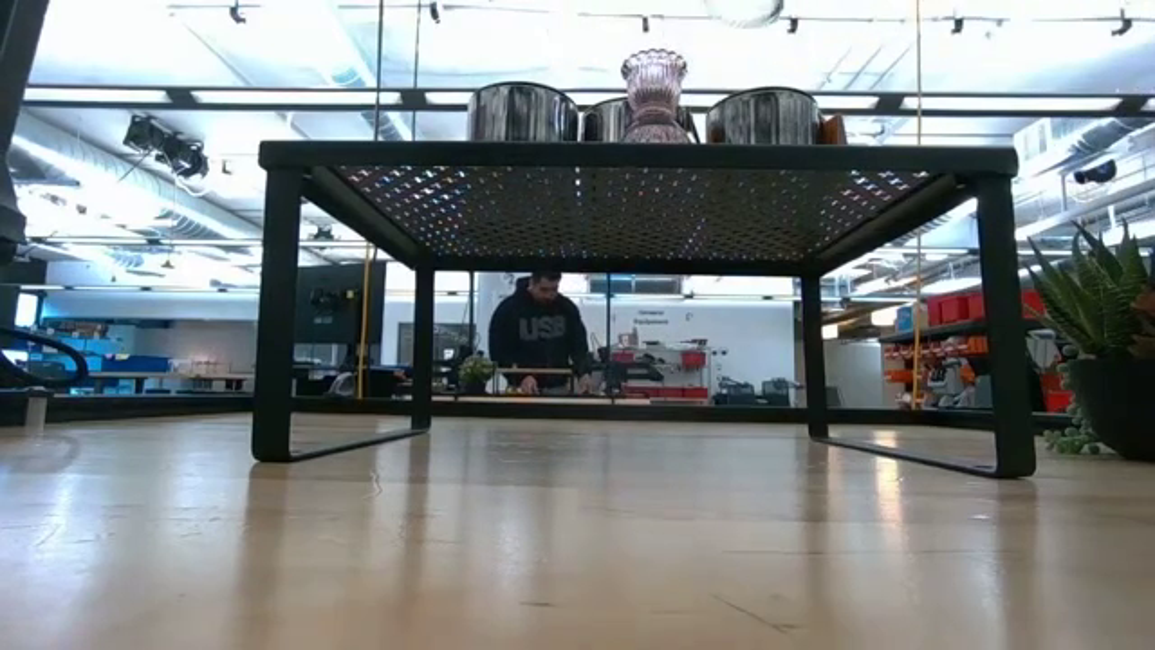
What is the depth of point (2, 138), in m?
0.41
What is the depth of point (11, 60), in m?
0.40
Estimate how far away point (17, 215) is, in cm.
41.9
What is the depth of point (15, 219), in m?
0.42
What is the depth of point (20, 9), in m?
0.40
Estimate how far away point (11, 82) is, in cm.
40.8
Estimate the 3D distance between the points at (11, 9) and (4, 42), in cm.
2.3
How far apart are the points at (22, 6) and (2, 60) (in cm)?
4.2
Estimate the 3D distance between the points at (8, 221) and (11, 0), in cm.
14.7
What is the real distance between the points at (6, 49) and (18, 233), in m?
0.12
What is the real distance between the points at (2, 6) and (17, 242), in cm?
15.8
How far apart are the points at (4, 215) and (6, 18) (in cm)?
13.1
